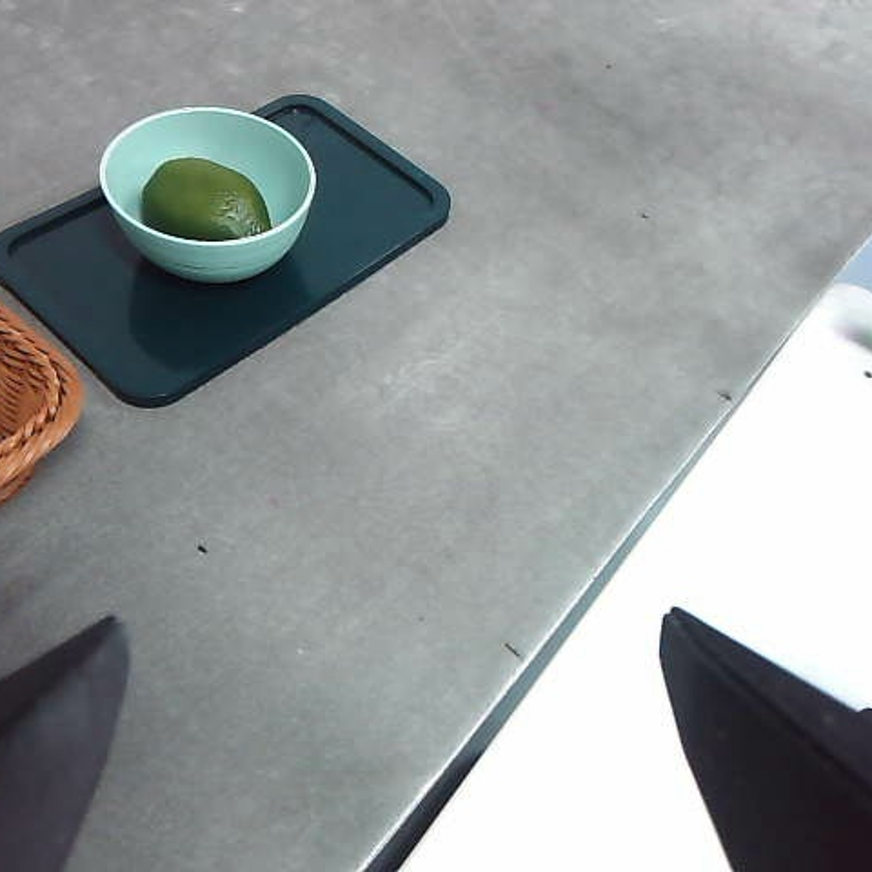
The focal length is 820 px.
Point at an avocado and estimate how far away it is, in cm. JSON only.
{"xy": [195, 198], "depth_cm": 47.9}
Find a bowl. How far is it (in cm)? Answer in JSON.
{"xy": [240, 140], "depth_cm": 52.2}
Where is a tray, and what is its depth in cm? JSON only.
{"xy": [155, 335], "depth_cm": 47.7}
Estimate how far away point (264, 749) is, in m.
0.358
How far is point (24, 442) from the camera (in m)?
0.359
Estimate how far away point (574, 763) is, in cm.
37.2
